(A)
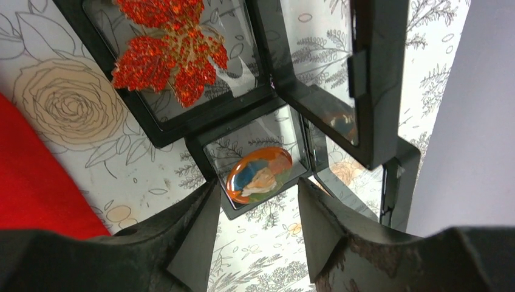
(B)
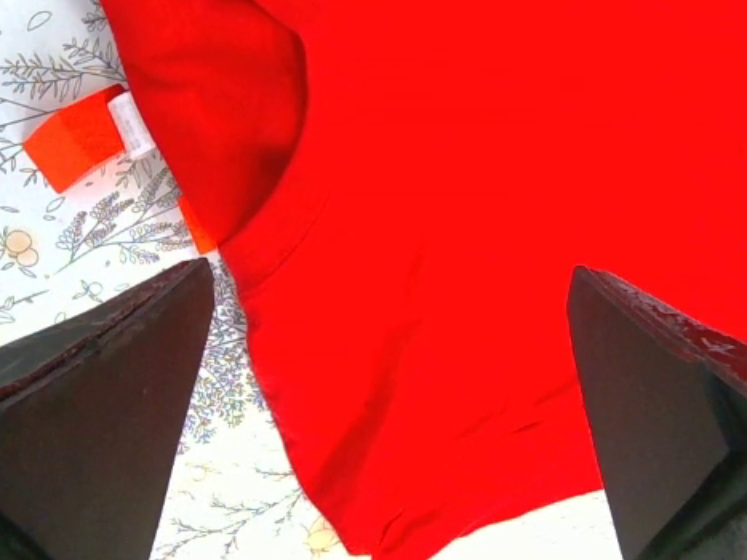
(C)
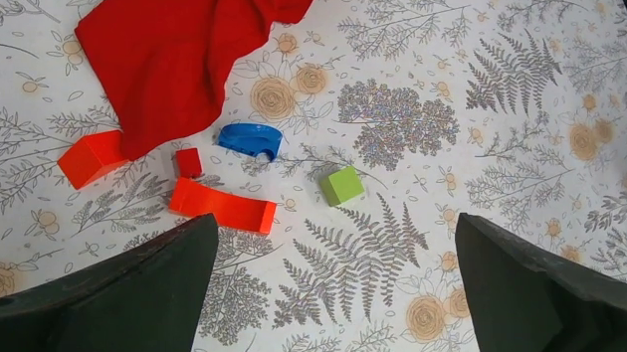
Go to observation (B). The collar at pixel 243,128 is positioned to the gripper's left.
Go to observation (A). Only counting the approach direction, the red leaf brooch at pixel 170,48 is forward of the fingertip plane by 0.4 inches.
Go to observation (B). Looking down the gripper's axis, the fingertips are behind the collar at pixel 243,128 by 4.6 inches.
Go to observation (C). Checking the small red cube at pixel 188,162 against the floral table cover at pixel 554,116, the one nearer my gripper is the small red cube.
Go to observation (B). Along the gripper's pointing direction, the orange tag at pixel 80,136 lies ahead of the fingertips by 4.4 inches.
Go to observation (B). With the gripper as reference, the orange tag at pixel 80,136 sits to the left.
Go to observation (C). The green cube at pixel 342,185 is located 8.0 inches from the end effector's fingertips.
